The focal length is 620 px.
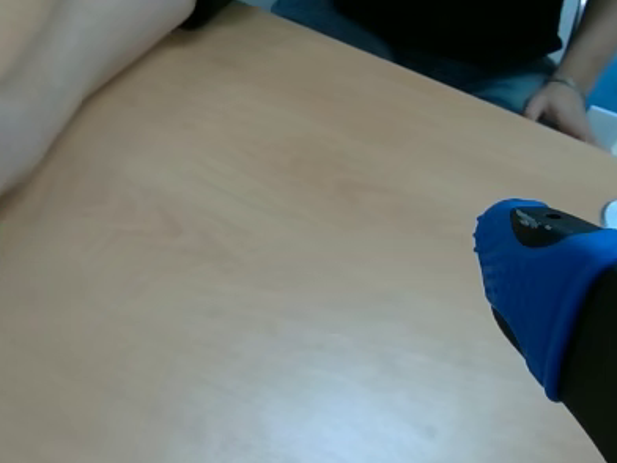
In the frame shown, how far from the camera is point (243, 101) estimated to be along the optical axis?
19.86 inches

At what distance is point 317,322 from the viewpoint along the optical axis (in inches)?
15.56

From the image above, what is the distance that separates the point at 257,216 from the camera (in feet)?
1.426

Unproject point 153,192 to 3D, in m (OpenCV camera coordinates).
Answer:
(-0.108, -0.027, 0.425)

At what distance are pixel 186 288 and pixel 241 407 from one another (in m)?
0.082

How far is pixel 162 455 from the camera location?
32.4 centimetres

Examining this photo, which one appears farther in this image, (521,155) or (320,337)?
(521,155)

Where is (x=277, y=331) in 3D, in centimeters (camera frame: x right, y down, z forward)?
(-1.9, 6.1, 38.4)

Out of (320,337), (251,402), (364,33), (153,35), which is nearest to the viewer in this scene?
(251,402)

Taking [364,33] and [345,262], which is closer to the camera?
[345,262]

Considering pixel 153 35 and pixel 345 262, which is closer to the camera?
pixel 345 262

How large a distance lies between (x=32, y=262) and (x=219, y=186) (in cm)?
13.7

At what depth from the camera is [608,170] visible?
573 millimetres

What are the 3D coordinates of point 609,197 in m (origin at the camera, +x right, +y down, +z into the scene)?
(0.266, -0.030, 0.548)

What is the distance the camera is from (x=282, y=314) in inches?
15.48

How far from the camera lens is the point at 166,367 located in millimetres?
353

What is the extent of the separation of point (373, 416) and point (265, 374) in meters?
0.068

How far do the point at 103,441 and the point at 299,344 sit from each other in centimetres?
12.6

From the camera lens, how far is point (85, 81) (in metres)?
0.418

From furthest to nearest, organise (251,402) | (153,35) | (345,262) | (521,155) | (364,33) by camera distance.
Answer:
(364,33) > (521,155) > (153,35) > (345,262) > (251,402)

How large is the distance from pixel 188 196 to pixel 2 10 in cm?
24.7

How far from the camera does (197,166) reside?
0.449 metres

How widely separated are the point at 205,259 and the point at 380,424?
0.149 meters
